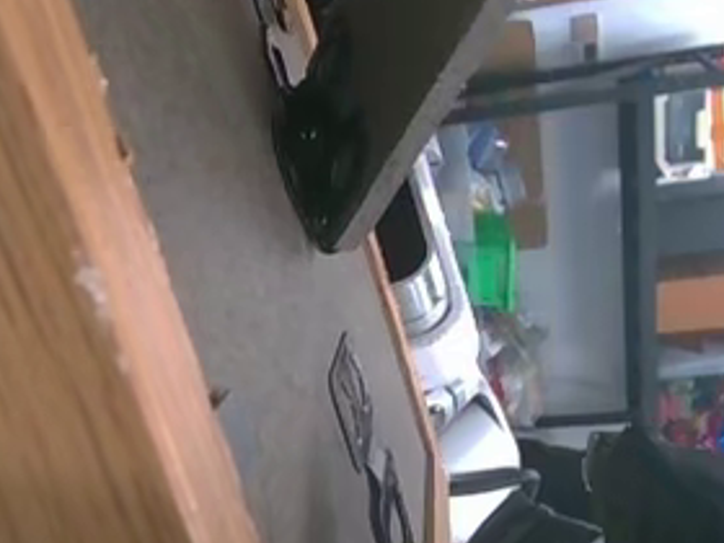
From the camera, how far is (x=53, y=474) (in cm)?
5.2

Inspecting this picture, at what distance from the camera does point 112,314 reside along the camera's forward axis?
0.168 feet

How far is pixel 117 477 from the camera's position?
0.170ft

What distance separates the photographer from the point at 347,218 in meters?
0.12

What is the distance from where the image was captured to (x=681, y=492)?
87 mm

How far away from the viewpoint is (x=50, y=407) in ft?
0.17

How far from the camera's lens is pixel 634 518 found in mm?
96

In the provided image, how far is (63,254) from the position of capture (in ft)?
0.17

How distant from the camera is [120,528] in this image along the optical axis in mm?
52
